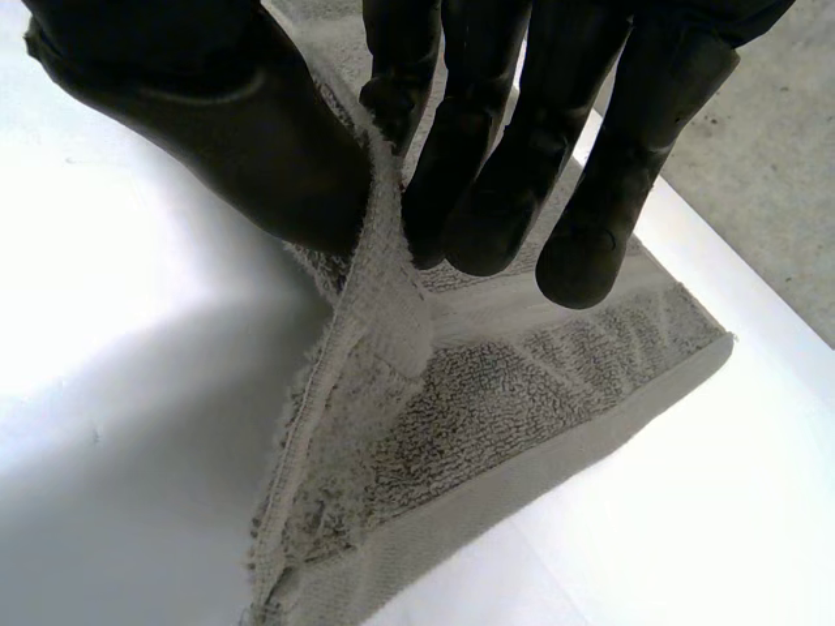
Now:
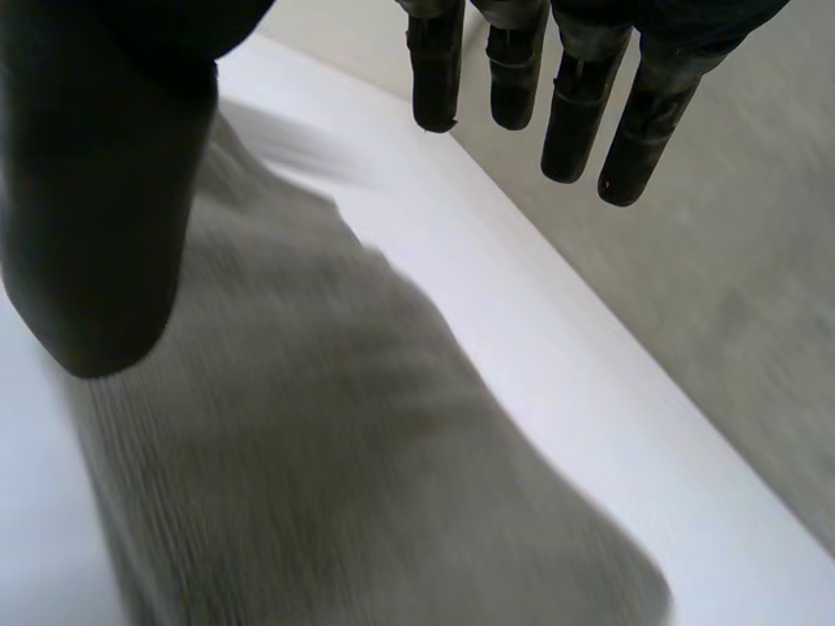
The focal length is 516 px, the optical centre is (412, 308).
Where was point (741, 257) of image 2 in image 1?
out of view
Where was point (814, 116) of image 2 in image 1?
out of view
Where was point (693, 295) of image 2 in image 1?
out of view
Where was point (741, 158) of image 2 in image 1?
out of view
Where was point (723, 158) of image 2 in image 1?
out of view
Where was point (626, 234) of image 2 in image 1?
out of view
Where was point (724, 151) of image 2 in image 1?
out of view
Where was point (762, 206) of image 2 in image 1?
out of view
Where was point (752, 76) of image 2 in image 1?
out of view
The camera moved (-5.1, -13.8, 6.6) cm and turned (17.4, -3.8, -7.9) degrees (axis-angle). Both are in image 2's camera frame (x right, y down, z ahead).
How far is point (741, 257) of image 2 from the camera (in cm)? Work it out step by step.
Match in image 1: out of view, so can't triangulate
Depth ≈ 57.9 cm
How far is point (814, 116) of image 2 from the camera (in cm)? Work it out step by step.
Match in image 1: out of view, so can't triangulate
Depth ≈ 53.8 cm
